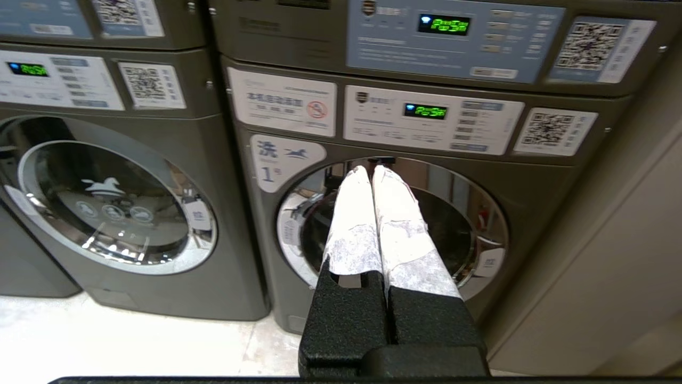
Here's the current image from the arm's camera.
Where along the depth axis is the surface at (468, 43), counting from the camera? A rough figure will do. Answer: 48 cm
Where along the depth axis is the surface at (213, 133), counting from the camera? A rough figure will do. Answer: 72 cm
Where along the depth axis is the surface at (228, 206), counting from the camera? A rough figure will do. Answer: 86 cm
